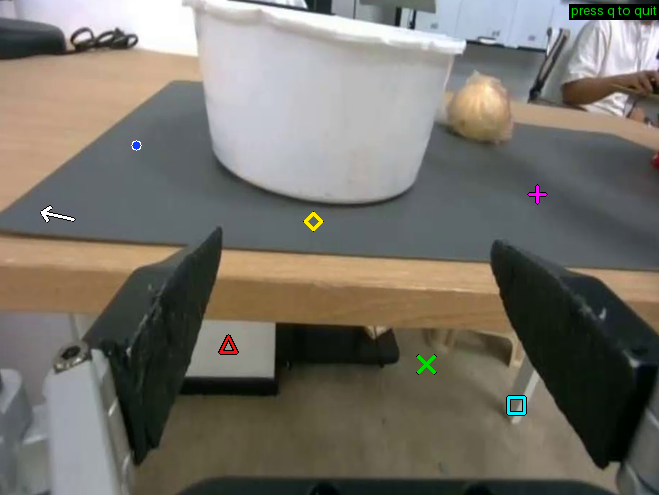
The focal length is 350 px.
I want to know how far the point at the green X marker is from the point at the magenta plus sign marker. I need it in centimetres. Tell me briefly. It comes to 102.8 centimeters.
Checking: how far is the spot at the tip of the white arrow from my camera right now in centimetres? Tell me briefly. Approximately 22.0 centimeters.
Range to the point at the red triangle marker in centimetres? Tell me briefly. Around 104.4 centimeters.
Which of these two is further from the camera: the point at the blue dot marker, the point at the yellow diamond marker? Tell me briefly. The point at the blue dot marker, I'd say.
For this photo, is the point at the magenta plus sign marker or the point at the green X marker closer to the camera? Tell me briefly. The point at the magenta plus sign marker is the nearer one.
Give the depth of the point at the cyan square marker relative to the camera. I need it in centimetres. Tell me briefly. Estimated at 115.0 centimeters.
